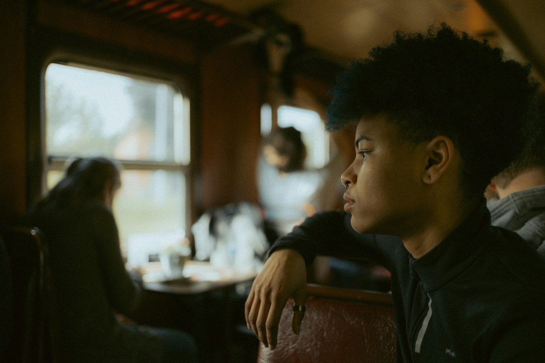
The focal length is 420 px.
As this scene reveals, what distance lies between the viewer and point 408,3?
345cm

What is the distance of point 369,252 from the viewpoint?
1146 millimetres

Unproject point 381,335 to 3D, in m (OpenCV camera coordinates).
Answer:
(0.26, 0.36, 0.99)

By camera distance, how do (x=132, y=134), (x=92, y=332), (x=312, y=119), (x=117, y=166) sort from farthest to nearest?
(x=312, y=119) → (x=132, y=134) → (x=117, y=166) → (x=92, y=332)

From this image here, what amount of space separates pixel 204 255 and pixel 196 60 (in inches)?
67.6

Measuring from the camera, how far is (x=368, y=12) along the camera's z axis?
3.64 meters

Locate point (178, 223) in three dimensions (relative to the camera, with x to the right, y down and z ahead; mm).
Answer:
(-828, 375, 3715)

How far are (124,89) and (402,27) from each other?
2.66 meters

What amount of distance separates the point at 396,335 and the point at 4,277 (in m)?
1.46

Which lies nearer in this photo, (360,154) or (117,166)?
(360,154)

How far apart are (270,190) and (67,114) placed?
215 centimetres

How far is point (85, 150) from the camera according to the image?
120 inches

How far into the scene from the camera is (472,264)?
752 mm

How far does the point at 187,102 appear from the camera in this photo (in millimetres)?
3664

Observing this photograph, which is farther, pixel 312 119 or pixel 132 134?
pixel 312 119

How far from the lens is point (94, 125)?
10.2ft

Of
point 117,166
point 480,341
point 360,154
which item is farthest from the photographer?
point 117,166

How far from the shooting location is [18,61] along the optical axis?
259 centimetres

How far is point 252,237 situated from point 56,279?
1.87 metres

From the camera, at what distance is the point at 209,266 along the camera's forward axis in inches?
115

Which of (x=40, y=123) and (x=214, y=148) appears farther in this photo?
(x=214, y=148)

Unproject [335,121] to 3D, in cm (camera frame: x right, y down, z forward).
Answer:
(15, -14, 101)

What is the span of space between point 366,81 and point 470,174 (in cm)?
29
